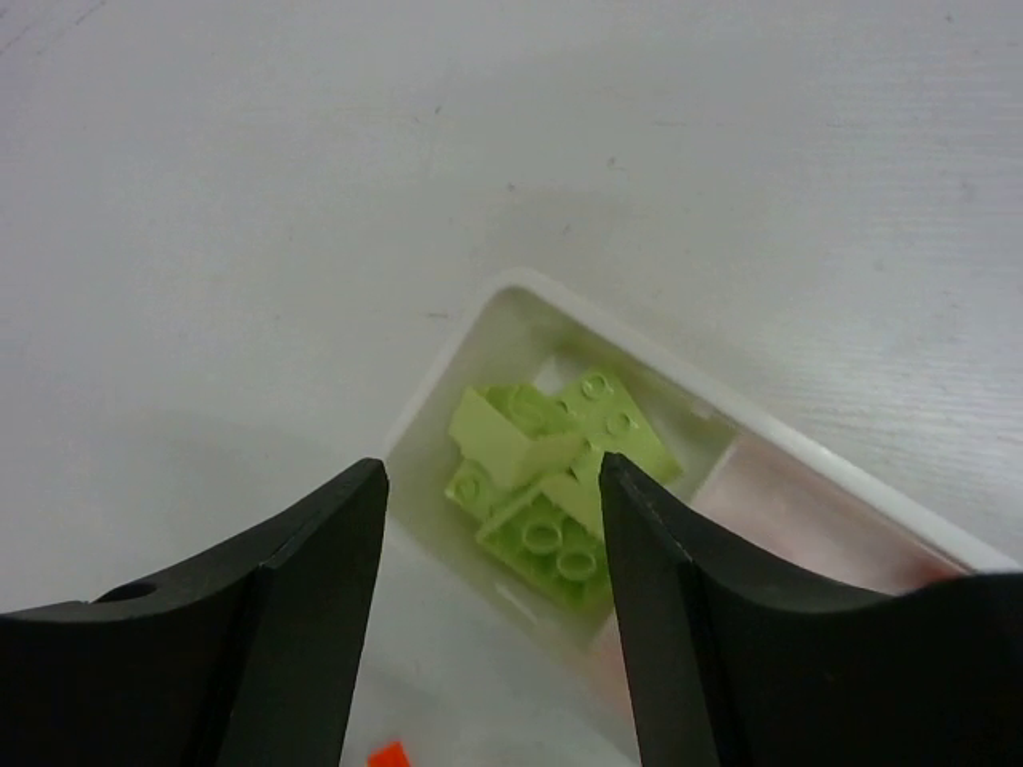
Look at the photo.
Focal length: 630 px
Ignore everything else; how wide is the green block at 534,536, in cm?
About 2.7 centimetres.
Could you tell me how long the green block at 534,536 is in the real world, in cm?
About 4.6 centimetres.
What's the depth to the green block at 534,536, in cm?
About 20.8 centimetres.
